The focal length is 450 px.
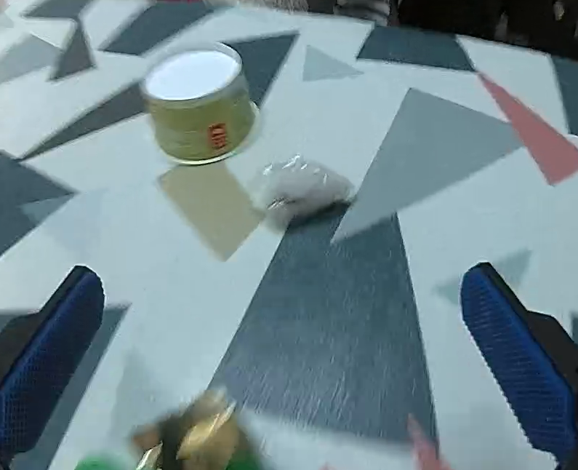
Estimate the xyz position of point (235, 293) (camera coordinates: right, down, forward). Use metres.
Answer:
(-0.030, 0.034, 0.255)

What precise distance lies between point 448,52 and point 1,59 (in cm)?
50.0

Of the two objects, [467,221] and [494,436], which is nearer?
[494,436]

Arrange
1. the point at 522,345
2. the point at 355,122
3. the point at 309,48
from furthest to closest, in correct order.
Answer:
the point at 309,48 > the point at 355,122 > the point at 522,345

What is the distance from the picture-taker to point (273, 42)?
0.395 metres

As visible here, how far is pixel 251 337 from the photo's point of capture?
24.0cm

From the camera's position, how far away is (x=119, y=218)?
0.951ft

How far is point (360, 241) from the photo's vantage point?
0.883ft

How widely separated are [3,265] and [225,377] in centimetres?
17.8

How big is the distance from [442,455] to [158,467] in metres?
0.134

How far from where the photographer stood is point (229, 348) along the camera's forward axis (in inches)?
9.32

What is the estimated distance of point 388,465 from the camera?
19.5 cm

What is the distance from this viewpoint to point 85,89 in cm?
37.5

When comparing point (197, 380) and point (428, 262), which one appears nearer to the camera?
point (197, 380)

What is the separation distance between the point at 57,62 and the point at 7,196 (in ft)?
0.612

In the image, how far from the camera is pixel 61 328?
0.091 m

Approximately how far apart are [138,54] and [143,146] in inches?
5.34

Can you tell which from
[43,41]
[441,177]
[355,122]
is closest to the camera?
[441,177]

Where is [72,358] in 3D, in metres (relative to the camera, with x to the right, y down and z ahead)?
(-0.050, 0.031, 0.095)

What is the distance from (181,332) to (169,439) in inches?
2.67

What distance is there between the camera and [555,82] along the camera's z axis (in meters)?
0.338

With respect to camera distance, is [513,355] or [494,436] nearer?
[513,355]

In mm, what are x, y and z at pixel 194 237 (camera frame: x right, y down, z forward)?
(-59, 2, 279)
